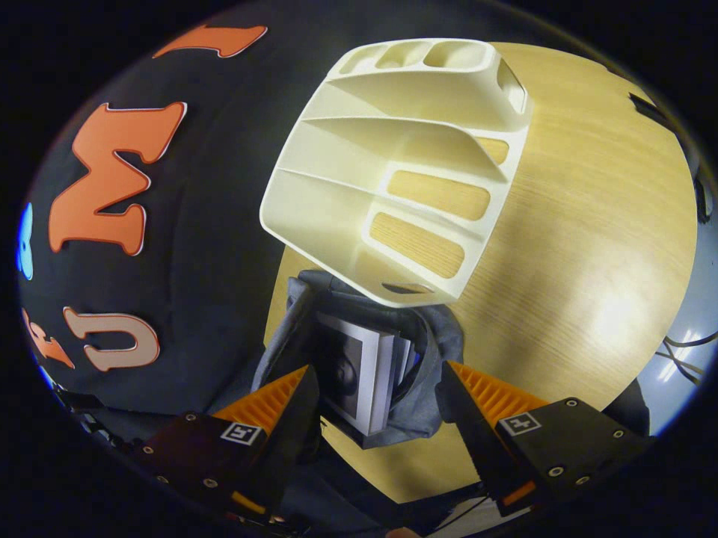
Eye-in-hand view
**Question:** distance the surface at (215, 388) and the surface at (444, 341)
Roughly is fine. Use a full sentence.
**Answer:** The actual distance between the surface at (215, 388) and the surface at (444, 341) is close to 32 inches.

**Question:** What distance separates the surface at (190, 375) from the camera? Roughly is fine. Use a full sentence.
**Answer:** The photo places the surface at (190, 375) at a depth of 22 inches.

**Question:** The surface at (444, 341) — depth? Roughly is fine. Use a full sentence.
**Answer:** The range from the camera to the surface at (444, 341) is 10 inches.

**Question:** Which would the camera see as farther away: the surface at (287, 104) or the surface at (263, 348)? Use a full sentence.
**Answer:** Checking the surface at (287, 104) against the surface at (263, 348), the farther from the camera turns out to be the surface at (263, 348).

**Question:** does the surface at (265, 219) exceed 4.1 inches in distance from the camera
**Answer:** Yes.

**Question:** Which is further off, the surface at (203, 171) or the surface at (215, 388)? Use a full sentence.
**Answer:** Of the surface at (203, 171) and the surface at (215, 388), the one farther from the camera is the surface at (215, 388).

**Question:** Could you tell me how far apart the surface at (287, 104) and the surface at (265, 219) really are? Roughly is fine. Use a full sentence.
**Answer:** As the crow flies, the surface at (287, 104) to the surface at (265, 219) is 16 inches.

